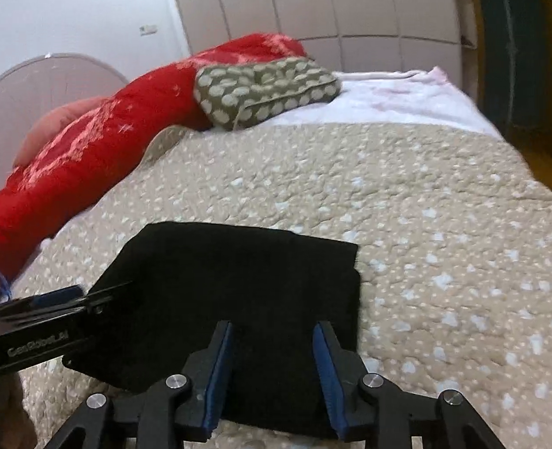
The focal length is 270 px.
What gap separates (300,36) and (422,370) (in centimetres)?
215.4

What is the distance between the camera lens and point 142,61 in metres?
1.583

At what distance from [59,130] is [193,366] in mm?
1073

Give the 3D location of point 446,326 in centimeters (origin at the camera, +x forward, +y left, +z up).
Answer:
(16.0, -12.6, -6.9)

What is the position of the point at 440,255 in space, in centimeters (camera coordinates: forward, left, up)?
(21.6, -15.1, -2.3)

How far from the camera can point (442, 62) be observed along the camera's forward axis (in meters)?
1.390

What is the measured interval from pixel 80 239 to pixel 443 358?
0.502m

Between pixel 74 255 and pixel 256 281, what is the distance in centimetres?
34.0

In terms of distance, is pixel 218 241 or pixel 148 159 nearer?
pixel 218 241

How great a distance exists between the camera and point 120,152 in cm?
52.3

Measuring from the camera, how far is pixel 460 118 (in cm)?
51.8

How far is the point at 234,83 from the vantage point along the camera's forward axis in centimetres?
61.9

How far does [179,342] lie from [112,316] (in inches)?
2.21

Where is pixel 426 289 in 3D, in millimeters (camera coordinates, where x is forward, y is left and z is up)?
(192, -122, -49)

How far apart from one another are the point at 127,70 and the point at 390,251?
2.016 metres

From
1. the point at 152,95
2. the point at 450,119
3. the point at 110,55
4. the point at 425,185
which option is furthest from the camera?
the point at 110,55

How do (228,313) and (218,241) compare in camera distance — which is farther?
(218,241)

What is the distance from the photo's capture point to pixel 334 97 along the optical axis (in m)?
0.750

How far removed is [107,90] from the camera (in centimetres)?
135.7

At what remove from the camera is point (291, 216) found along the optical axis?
305mm

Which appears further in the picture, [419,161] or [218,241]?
[419,161]

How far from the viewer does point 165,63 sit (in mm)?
1802

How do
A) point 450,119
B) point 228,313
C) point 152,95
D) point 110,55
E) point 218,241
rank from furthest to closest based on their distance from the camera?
1. point 110,55
2. point 152,95
3. point 450,119
4. point 218,241
5. point 228,313
